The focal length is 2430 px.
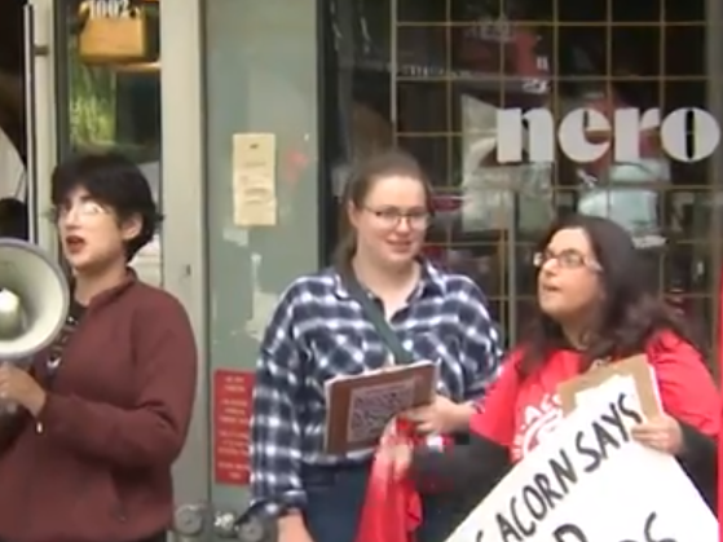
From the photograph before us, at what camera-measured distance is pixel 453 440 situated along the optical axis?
5.68 metres

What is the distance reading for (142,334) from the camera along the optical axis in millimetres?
5214

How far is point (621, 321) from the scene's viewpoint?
16.8 ft

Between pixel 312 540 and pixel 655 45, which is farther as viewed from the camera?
pixel 655 45

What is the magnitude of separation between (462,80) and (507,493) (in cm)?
275

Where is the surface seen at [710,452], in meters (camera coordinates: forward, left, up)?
(5.02, -0.72, -0.38)

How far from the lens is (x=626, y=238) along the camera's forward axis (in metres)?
5.18

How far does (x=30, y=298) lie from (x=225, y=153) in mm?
2879

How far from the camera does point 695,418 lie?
16.5 feet

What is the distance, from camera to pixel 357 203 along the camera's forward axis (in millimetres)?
5841

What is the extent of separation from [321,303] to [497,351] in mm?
475

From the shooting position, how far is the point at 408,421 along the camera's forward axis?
5646mm

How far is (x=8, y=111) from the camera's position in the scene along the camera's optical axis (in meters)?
9.65

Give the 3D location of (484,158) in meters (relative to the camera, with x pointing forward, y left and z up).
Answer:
(7.79, -0.39, 0.36)

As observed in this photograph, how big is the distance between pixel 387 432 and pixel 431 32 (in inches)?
94.0

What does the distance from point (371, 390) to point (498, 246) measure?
237 cm

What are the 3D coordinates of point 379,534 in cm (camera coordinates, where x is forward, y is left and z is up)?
(574, -4, -62)

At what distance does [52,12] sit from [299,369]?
310cm

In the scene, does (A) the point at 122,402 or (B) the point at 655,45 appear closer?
(A) the point at 122,402

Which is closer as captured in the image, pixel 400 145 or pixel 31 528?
pixel 31 528

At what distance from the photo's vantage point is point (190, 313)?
8.05 m
